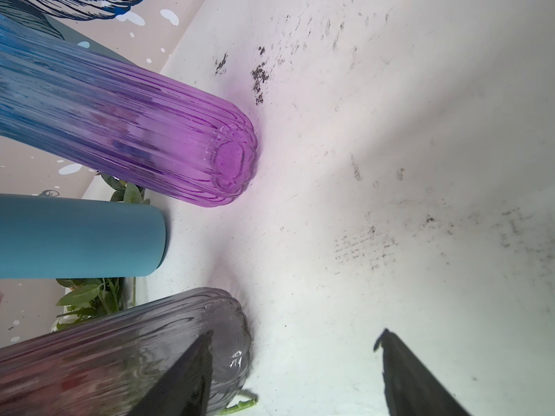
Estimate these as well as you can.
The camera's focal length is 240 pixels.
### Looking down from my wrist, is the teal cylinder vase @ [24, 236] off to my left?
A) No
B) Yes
B

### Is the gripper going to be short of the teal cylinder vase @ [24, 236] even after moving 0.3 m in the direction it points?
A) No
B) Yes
A

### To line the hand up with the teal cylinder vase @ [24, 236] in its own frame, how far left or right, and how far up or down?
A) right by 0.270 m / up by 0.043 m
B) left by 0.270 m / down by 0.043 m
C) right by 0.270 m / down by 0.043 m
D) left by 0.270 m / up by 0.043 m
B

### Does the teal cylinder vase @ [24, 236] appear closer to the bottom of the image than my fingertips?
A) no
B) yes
A

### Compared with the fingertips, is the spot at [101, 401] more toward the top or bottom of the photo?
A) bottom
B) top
A

